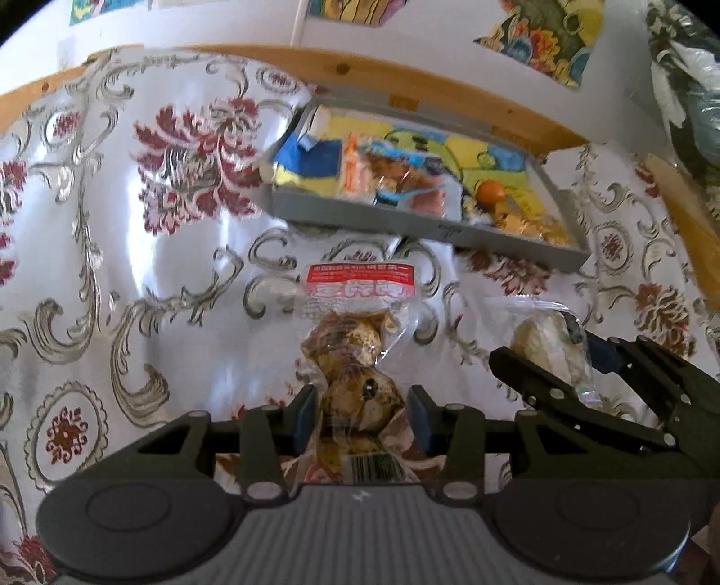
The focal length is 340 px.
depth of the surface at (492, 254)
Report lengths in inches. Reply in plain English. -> The distance from the camera to the surface at (492, 254) is 12.9 inches.
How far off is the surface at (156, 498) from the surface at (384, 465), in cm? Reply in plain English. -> From the surface at (384, 465) to the surface at (156, 498) it is 8.8 centimetres.
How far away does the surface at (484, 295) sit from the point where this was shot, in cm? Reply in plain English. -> The surface at (484, 295) sits 30.7 centimetres from the camera.
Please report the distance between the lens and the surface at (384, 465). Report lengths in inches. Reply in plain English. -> The camera sees the surface at (384, 465) at a depth of 4.7 inches.
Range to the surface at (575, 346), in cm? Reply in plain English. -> From where the picture was taken, the surface at (575, 346) is about 15.9 centimetres away.
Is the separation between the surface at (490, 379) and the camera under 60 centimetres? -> Yes
